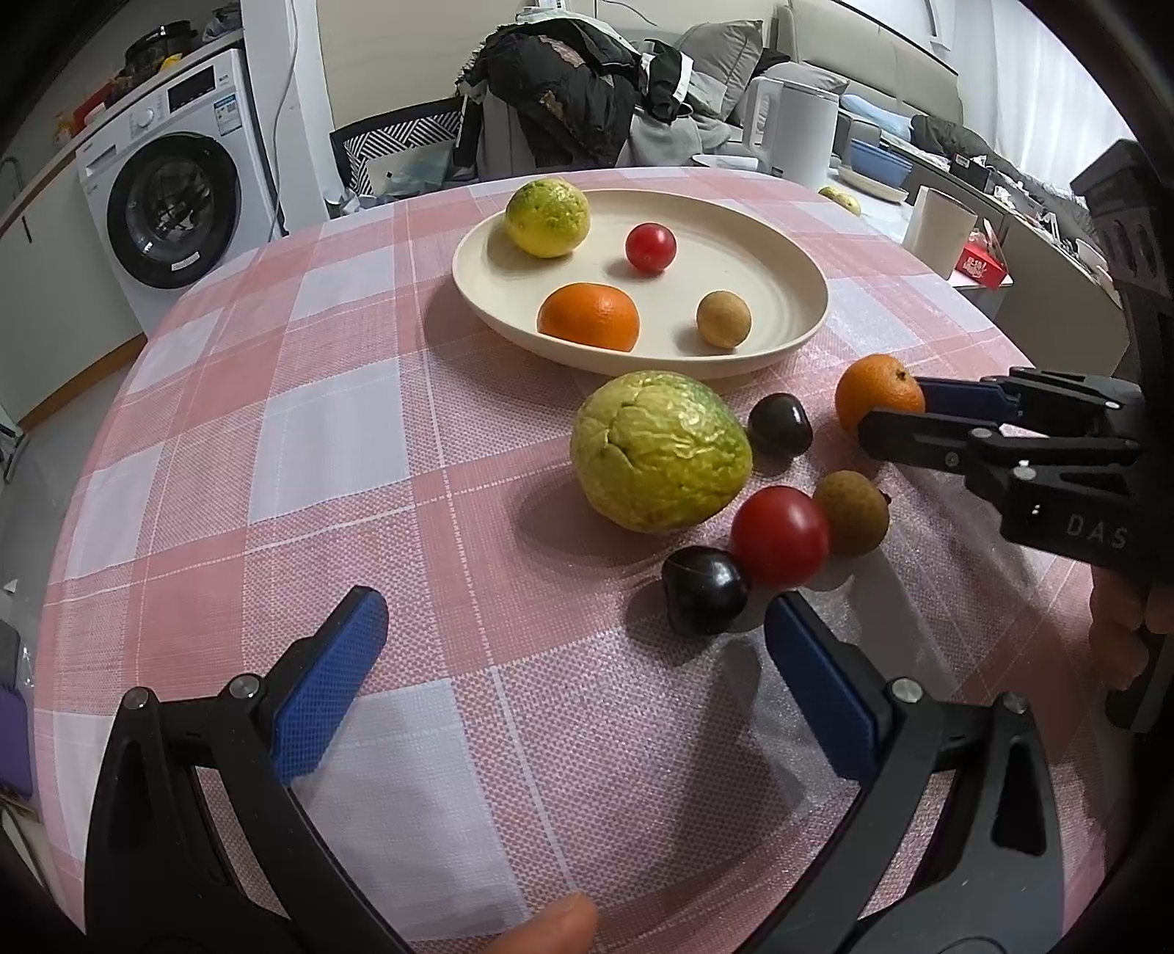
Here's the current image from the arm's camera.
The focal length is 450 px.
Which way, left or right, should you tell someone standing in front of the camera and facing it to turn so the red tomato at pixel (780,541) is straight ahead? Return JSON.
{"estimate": "left"}
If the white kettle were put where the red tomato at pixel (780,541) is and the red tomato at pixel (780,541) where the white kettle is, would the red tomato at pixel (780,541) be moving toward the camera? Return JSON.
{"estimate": "no"}
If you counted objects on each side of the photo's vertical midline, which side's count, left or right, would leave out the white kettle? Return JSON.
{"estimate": "left"}
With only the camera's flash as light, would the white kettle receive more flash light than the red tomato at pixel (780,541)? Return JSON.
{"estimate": "no"}
